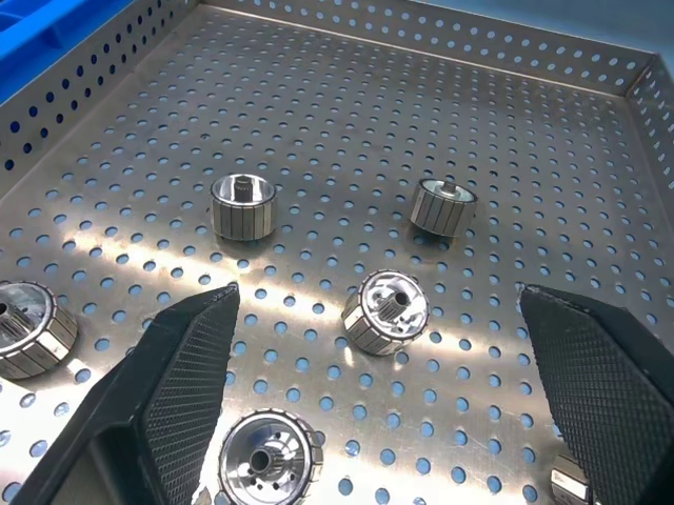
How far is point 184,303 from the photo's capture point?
8.6cm

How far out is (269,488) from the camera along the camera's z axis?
15.2 centimetres

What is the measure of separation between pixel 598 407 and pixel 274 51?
0.382m

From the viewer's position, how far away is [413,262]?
0.830ft

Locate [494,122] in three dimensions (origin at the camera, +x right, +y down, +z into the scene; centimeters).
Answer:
(14.2, -11.3, 35.8)

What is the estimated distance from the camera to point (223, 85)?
1.095ft

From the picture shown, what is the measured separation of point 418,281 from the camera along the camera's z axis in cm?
24.5

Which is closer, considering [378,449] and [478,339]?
[378,449]

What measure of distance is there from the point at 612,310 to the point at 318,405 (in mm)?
144

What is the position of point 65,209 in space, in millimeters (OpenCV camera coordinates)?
(-155, -25, 240)

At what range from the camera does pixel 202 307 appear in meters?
0.082

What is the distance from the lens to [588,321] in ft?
0.252

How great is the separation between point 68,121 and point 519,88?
0.378m

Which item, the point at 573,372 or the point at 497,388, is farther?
the point at 497,388

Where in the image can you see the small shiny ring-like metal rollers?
(387, 311)

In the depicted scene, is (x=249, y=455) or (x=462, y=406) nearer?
(x=249, y=455)

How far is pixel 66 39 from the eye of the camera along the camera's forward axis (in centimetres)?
26.4

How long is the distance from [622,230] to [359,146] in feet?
0.649
